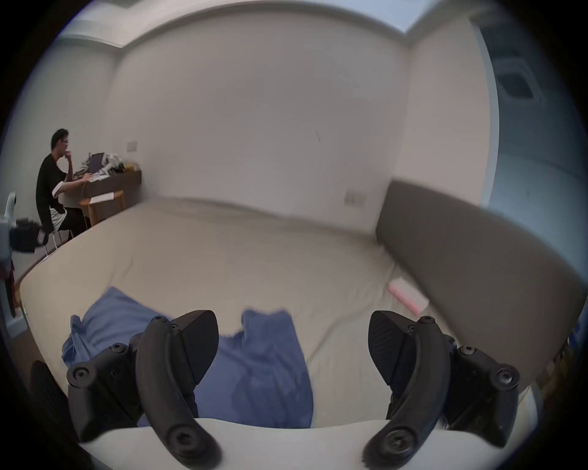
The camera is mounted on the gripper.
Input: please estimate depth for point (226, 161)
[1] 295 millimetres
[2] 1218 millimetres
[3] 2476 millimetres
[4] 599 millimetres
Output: 2
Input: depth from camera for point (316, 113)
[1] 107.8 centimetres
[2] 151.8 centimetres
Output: 1
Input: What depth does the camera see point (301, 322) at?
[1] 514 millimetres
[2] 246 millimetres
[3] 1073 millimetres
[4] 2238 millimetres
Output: 1
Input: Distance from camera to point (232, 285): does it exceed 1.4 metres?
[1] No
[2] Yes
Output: 1
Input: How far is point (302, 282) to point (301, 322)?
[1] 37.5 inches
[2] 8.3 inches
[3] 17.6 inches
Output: 2
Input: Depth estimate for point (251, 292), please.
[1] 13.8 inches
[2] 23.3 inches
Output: 2
